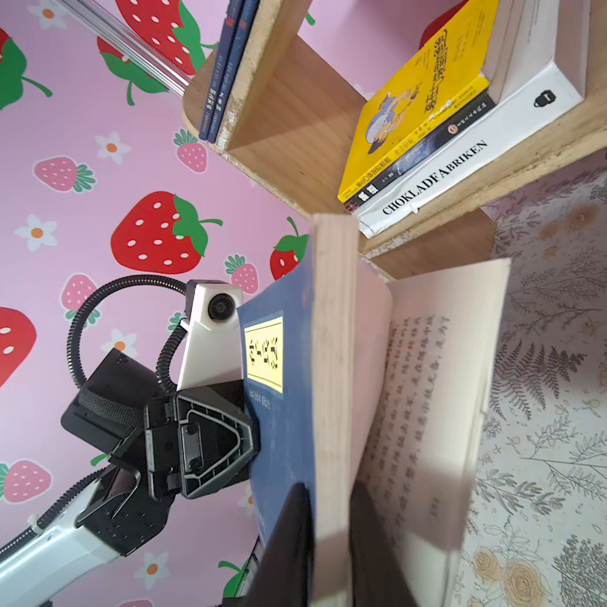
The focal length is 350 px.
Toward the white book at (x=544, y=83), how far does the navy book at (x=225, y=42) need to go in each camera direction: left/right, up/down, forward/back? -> 9.0 in right / 1.9 in down / 1.2 in back
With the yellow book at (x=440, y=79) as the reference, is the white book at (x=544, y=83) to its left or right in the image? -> right
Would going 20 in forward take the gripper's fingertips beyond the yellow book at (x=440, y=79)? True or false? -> true
